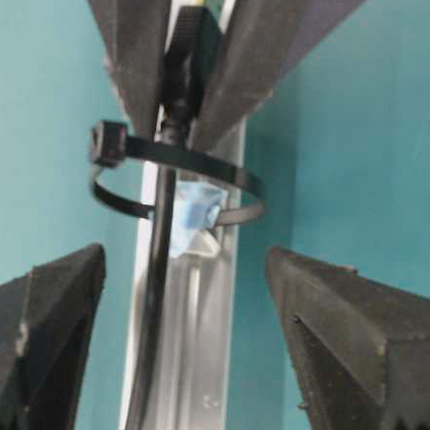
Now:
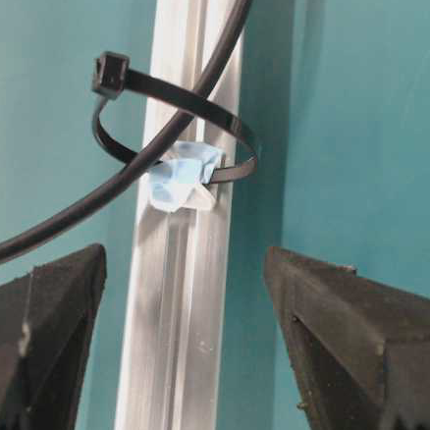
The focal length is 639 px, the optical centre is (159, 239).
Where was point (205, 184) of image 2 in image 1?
[210, 228]
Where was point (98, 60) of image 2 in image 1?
[94, 130]
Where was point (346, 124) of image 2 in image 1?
[355, 155]
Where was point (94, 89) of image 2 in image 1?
[92, 161]
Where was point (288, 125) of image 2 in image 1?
[294, 157]
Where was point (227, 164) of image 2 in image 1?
[232, 206]
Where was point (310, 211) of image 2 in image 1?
[319, 248]
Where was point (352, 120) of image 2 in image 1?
[362, 151]
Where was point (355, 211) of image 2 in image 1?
[366, 248]
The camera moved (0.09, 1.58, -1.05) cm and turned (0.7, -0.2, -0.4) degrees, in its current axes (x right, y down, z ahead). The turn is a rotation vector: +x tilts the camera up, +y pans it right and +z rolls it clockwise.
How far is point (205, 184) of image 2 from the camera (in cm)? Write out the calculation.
In image 1: (210, 228)
Lens distortion: small
Without the rotation = (210, 228) rotated by (-0.7, 0.2, 0.4) degrees = (212, 236)
Parallax in y = 236 - 184 = 52 px
Pixels from centre = 236 - 239 = -3 px
Depth = (focal length * move down - pixels from centre * move ahead) / parallax = (639 * 1.58 - (-3) * (-1.05)) / 52 = (1009.62 - 3.15) / 52 = 1006.47 / 52 = 19.4 cm
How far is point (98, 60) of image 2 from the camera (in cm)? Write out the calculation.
In image 1: (94, 130)
Lens distortion: small
Without the rotation = (94, 130) rotated by (-0.7, 0.2, 0.4) degrees = (97, 138)
Parallax in y = 138 - 60 = 78 px
Pixels from centre = 138 - 239 = -101 px
Depth = (focal length * move down - pixels from centre * move ahead) / parallax = (639 * 1.58 - (-101) * (-1.05)) / 78 = (1009.62 - 106.05) / 78 = 903.57 / 78 = 11.6 cm
